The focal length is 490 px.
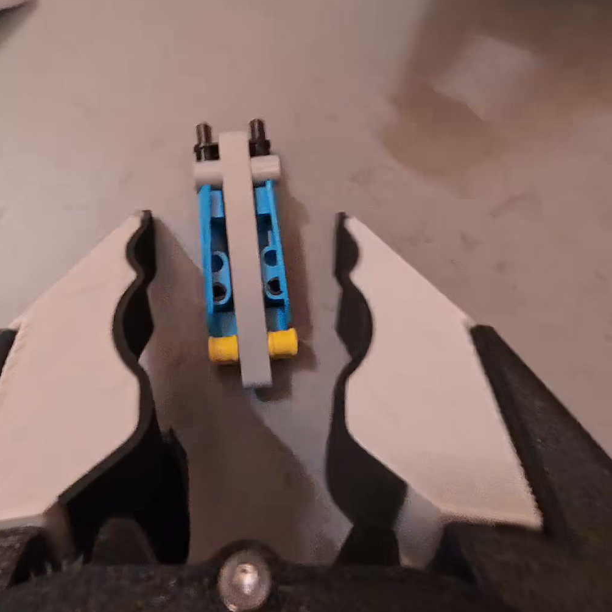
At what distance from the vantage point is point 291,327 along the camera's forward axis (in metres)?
0.150

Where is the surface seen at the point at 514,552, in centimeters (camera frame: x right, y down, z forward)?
(2.3, 2.8, 6.4)

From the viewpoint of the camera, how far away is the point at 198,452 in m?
0.142

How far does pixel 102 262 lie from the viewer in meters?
0.104

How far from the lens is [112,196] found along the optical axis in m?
0.147

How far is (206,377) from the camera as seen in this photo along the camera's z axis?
14.5 cm

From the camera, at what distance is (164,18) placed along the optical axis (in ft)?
0.516

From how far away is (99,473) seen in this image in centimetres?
6.5

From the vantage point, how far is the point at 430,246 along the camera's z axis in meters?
0.160

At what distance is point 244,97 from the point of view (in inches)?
6.21
